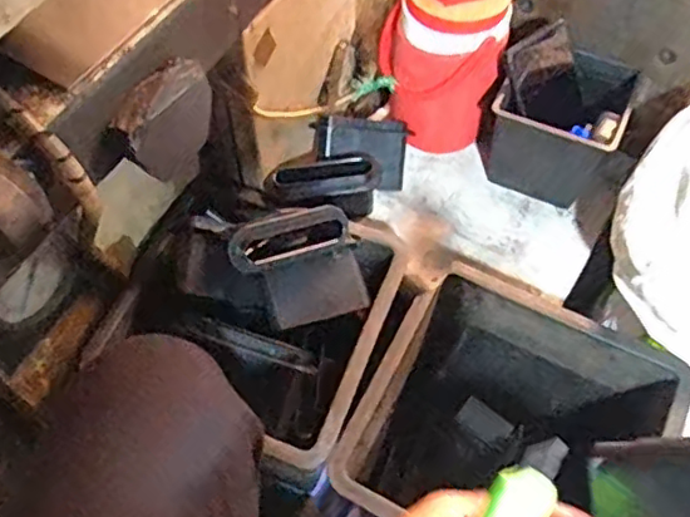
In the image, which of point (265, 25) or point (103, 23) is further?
point (265, 25)

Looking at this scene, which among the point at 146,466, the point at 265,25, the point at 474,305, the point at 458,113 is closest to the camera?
the point at 146,466

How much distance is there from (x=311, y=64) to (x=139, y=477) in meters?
0.47

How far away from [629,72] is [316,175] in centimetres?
36.4

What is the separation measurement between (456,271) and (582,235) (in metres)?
0.18

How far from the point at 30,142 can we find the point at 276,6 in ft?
0.97

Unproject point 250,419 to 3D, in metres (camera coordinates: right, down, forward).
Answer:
(-0.070, 0.118, 0.513)

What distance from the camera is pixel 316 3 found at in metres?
0.71

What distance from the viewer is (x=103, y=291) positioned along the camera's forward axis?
70.5 centimetres

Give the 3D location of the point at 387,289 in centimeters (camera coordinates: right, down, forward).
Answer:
(4.2, 3.1, 70.8)

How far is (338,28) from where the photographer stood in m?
0.77

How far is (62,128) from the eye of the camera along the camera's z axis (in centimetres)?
46.2

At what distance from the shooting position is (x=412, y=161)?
86.8 cm

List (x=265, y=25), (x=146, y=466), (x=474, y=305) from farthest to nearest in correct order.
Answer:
(x=474, y=305) → (x=265, y=25) → (x=146, y=466)

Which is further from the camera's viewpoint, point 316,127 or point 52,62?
point 316,127

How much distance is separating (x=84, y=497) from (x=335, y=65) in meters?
0.54

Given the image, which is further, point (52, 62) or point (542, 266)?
point (542, 266)

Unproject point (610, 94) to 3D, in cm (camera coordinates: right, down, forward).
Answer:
(29.8, -18.5, 81.7)

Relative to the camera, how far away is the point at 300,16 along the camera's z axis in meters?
0.69

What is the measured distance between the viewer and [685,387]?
2.188ft

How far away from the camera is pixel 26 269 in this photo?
601 mm

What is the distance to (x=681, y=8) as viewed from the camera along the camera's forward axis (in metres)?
0.75

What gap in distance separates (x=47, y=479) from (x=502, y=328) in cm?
46.4
